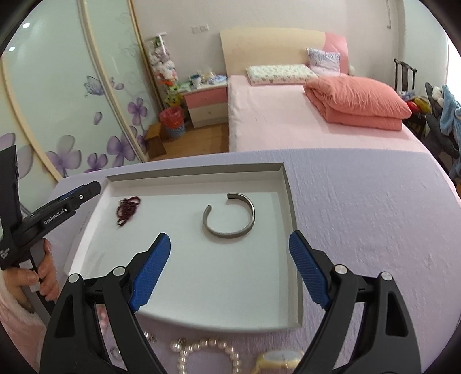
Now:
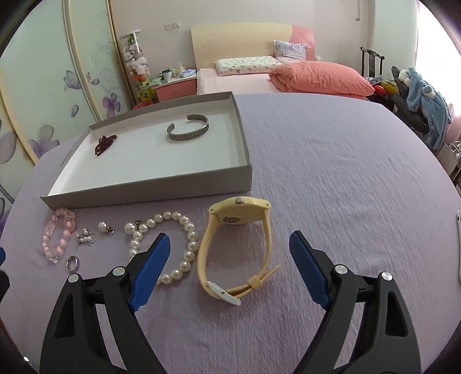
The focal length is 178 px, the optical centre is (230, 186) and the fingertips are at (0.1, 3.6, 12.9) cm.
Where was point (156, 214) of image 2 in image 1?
[202, 339]
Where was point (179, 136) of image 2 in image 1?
[219, 231]
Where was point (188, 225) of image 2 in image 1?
[234, 356]
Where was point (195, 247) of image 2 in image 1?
[239, 373]
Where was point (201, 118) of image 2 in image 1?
[245, 201]
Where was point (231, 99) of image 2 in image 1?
[281, 172]
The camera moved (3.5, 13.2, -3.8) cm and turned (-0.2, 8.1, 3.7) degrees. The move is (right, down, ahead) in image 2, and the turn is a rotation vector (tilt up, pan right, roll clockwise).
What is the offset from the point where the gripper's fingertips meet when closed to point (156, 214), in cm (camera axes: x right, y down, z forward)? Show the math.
In image 1: (202, 339)
Lens distortion: too large to triangulate
Depth by eye ~ 16.0 cm
Right of the camera ~ -7.1 cm
Down from the camera ~ 2.7 cm
From the fingertips = (right, down, depth) - fingertips = (-7.1, 2.7, 16.0) - (0.1, 3.6, 12.9) = (-7.2, -0.9, 3.1) cm
If I closed now, would that point be between the fingertips? no
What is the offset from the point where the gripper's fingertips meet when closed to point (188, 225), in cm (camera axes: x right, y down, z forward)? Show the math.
In image 1: (234, 356)
Lens distortion: too large to triangulate
Depth by eye ~ 15.1 cm
Right of the camera = (x - centre x) * depth / focal length = (188 - 230) * 15.1 / 178 = -3.6 cm
Down from the camera = (y - centre y) * depth / focal length = (225 - 186) * 15.1 / 178 = 3.3 cm
From the fingertips = (right, down, depth) - fingertips = (-3.6, 3.3, 15.1) - (0.1, 3.6, 12.9) = (-3.7, -0.3, 2.2) cm
If I closed now, would that point be between the fingertips? no
